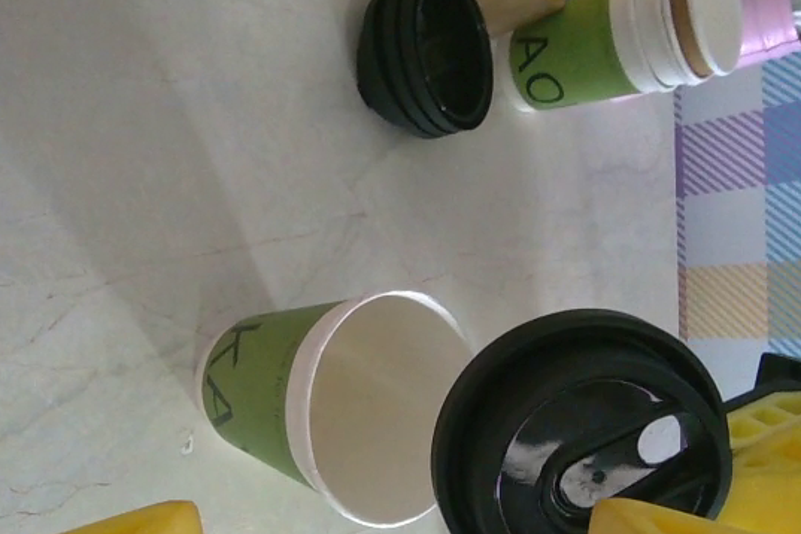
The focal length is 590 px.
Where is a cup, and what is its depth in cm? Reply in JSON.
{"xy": [330, 391], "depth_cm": 30.4}
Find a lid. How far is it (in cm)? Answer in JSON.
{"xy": [585, 406], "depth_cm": 15.9}
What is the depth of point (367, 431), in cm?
26.9
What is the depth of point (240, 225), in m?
0.291
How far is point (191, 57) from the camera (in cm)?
27.4
